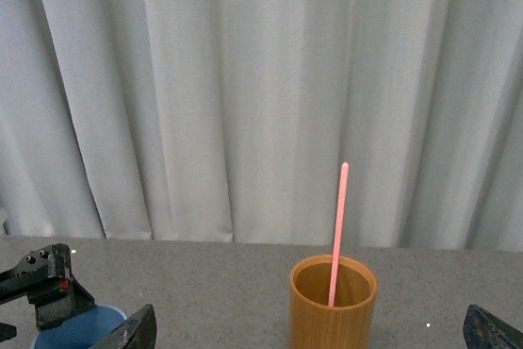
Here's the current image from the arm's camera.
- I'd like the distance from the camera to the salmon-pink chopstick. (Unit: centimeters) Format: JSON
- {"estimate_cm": 37.7}
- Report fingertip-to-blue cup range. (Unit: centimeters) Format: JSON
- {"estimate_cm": 32.3}
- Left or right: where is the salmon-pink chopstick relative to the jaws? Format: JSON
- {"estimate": "right"}
